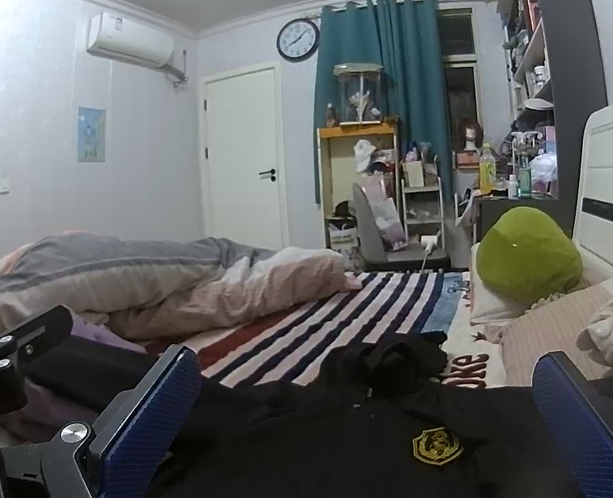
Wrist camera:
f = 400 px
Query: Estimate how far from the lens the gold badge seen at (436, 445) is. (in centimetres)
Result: Around 51.2cm.
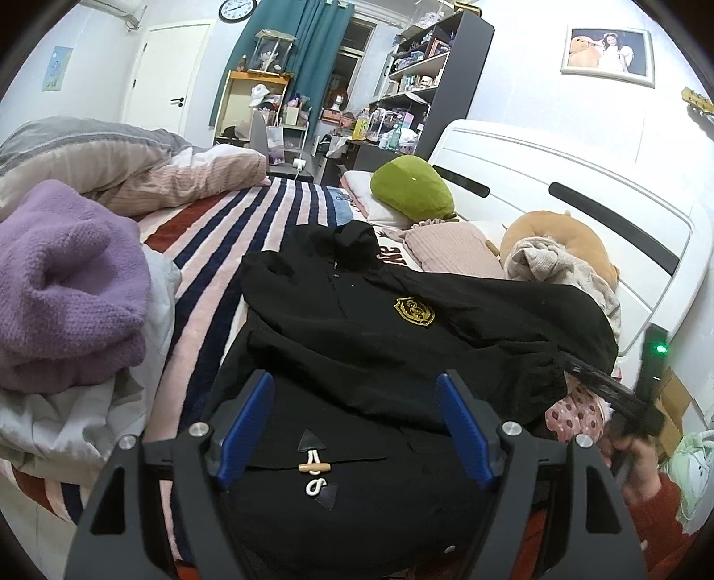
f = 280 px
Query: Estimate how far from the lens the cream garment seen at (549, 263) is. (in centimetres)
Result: Around 47.1cm.
